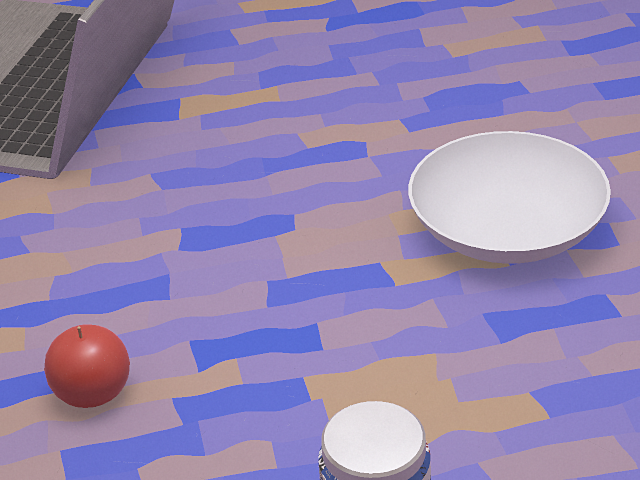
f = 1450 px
1. how far away is the laptop at (44,70) from the camera in this shot
No need to be exact. Answer in a sentence.
From the viewpoint of this photo, the laptop at (44,70) is 5 ft away.
2. I want to know how far the point at (561,183) is from the laptop at (44,70). No need to be exact. Answer in a sentence.
A straight line from the point at (561,183) to the laptop at (44,70) would be 2 ft long.
3. What's the distance to the bowl at (509,195) from the camera position? No need to be exact. Answer in a sentence.
The distance between the camera and the bowl at (509,195) comes out to 4 ft.
4. distance from camera to the point at (122,426)? No need to be exact. Answer in a sentence.
Along the camera's viewing axis, the point at (122,426) is 4 ft out.
5. How far is the point at (150,304) located from the point at (488,362)? No need to be exact. Answer in a sentence.
Between the point at (150,304) and the point at (488,362), the distance is 1 ft.
6. Which has the larger distance to the camera, the point at (519,164) or the point at (157,405)? Answer in a sentence.
Checking the point at (519,164) against the point at (157,405), the farther from the camera turns out to be the point at (519,164).
7. The point at (150,304) — depth? No need to be exact. Answer in a sentence.
Along the camera's viewing axis, the point at (150,304) is 4 ft out.
8. How far off is the point at (561,183) from whoever took this picture? No need to be exact. Answer in a sentence.
From where the picture was taken, the point at (561,183) is about 4 ft away.
